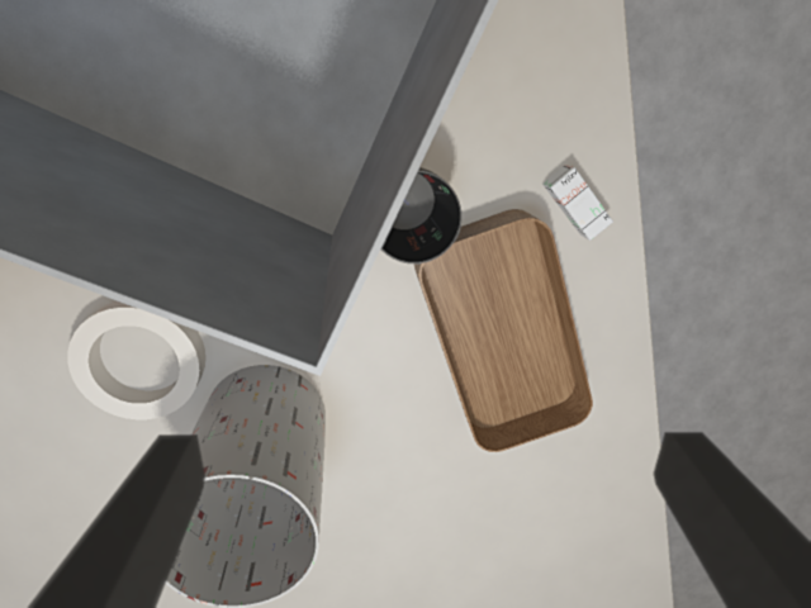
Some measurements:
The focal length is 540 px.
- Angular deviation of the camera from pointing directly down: 21 deg
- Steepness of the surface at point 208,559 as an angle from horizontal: 90 deg
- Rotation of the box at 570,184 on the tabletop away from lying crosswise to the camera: 49 deg
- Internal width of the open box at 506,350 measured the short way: 11.5 cm
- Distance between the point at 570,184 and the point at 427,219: 12.4 cm
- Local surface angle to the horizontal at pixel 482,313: 0 deg
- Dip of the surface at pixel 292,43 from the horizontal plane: 0 deg
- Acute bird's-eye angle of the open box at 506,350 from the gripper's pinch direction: 71 deg
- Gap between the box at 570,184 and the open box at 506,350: 2.3 cm
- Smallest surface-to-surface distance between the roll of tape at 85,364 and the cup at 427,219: 18.9 cm
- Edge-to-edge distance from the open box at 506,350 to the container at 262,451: 12.6 cm
